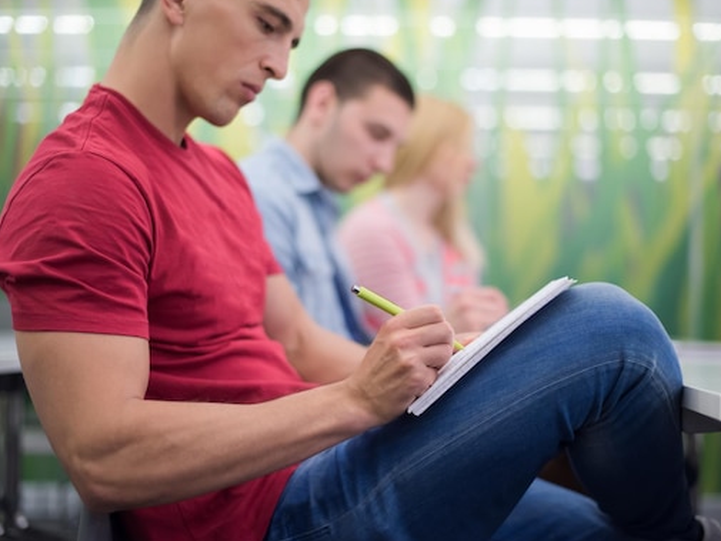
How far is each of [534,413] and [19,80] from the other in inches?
147

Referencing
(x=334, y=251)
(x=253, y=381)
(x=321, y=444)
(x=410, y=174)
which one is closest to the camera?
(x=321, y=444)

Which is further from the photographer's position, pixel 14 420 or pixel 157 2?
pixel 14 420

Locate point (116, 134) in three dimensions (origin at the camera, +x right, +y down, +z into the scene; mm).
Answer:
(-305, -169, 1157)

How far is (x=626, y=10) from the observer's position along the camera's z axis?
4176 mm

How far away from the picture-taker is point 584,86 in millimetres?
4186

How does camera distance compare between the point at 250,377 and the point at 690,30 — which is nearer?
the point at 250,377

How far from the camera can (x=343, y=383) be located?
1.01m

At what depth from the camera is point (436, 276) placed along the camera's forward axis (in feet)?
10.3

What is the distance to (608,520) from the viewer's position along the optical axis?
4.18 feet

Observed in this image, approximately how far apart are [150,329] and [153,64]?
1.21ft

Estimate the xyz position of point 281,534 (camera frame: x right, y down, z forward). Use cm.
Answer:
(-9, 31, 108)

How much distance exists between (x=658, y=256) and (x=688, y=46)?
0.95 meters

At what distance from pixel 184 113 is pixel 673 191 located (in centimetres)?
331

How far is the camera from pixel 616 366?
1.01 m

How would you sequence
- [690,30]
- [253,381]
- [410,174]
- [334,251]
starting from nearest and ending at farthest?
1. [253,381]
2. [334,251]
3. [410,174]
4. [690,30]

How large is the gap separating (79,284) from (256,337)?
36cm

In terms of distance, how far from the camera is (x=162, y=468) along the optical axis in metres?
0.96

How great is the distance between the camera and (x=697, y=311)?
4133 millimetres

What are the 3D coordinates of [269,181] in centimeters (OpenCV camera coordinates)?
(-22, -22, 225)

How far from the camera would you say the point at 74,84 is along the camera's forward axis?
4.18 m

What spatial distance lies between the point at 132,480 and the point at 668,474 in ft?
2.04

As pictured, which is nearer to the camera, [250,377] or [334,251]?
[250,377]
